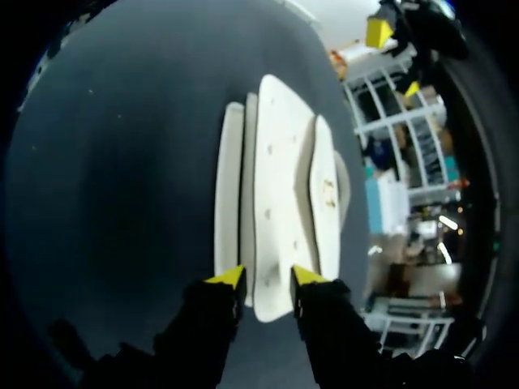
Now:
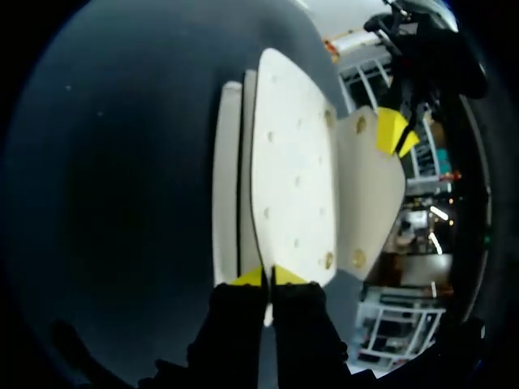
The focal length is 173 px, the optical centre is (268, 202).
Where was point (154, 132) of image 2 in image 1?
[168, 145]
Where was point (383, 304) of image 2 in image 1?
[391, 315]
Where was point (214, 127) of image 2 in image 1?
[220, 142]
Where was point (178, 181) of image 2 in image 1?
[188, 187]
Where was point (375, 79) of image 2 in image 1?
[383, 89]
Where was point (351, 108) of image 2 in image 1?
[360, 119]
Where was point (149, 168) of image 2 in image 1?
[164, 175]
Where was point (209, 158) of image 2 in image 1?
[215, 168]
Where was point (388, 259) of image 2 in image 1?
[397, 270]
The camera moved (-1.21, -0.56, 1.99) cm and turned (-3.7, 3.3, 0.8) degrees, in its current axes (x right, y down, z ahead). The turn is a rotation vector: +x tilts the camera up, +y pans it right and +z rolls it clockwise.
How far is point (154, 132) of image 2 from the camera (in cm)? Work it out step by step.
In image 1: (168, 145)
Lens distortion: too large to triangulate
Depth ≈ 10.2 cm
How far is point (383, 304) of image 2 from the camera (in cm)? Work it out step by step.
In image 1: (391, 315)
Lens distortion: too large to triangulate
Depth ≈ 217.1 cm
